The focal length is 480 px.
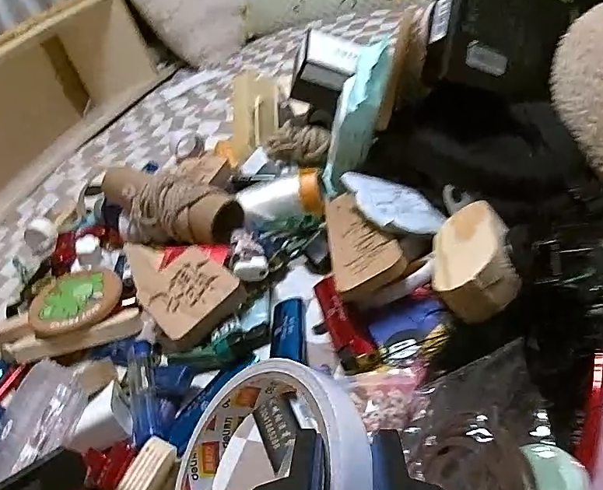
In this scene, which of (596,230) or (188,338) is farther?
(188,338)

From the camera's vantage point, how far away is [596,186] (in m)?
0.248

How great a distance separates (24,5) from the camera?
1.034m

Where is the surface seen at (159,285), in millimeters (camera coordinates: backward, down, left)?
(-358, 28, 109)

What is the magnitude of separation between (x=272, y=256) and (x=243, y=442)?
0.152 metres

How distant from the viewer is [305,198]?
40.8 cm

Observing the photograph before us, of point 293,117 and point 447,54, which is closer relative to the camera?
point 447,54

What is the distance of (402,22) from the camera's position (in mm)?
321

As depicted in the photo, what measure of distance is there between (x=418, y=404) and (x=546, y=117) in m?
0.202

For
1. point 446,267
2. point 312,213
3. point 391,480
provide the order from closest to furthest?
point 391,480, point 446,267, point 312,213

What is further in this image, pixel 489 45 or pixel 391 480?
pixel 489 45

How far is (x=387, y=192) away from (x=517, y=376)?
185 mm

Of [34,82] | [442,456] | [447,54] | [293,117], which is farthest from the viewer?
[34,82]

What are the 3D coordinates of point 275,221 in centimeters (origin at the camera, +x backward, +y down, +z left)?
(-40.9, -2.0, 2.2)

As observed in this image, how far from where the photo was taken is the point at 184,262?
1.206 feet

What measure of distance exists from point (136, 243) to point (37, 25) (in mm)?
680

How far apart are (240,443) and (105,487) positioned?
89 millimetres

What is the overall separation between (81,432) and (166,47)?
1.062m

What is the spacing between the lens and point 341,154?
1.322 feet

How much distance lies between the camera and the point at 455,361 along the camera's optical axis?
0.698 feet

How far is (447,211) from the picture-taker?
32.5 centimetres

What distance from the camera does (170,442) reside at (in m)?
0.266

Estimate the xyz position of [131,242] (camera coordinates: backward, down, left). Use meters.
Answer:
(-0.452, -0.007, 0.166)
